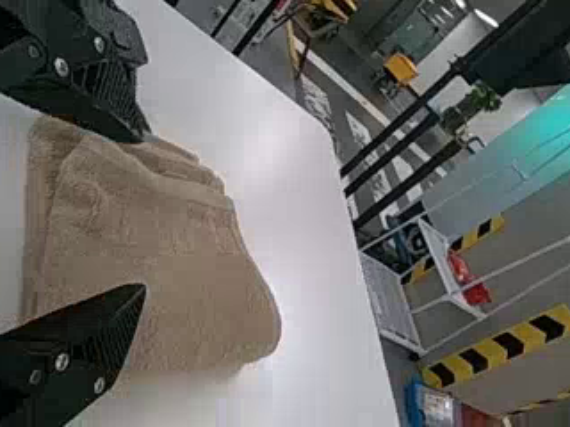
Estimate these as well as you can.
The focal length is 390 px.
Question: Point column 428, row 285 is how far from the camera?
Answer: Around 231.6 cm.

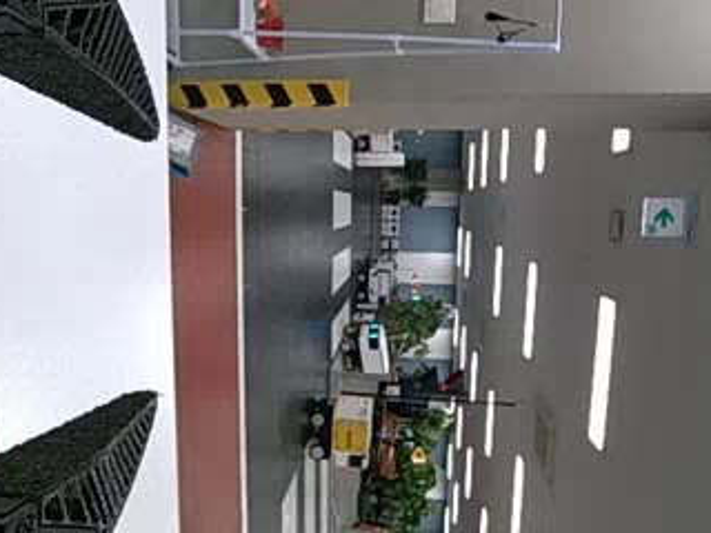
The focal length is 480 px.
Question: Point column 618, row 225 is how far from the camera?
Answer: Around 375.6 cm.

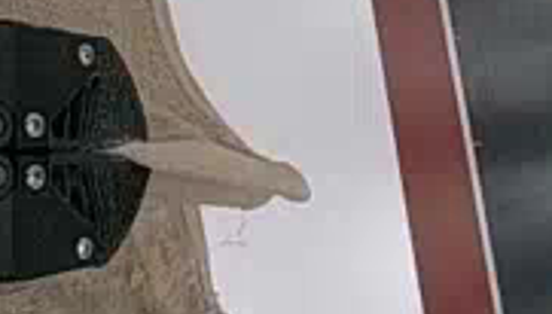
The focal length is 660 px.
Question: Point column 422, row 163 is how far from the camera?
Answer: Around 277.0 cm.

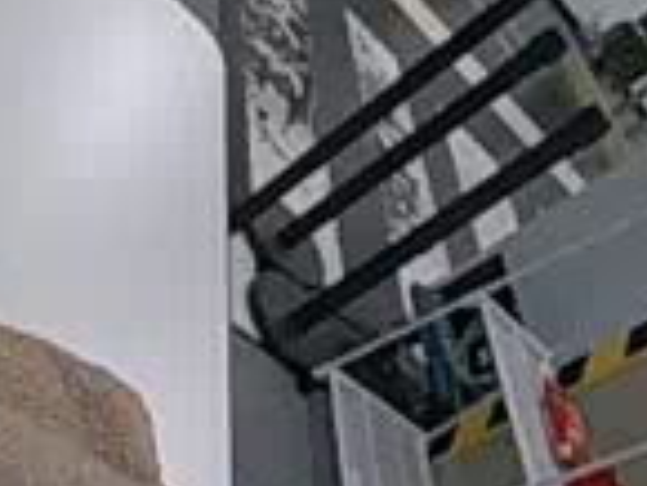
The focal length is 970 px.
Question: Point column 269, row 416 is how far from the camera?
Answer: Around 218.8 cm.

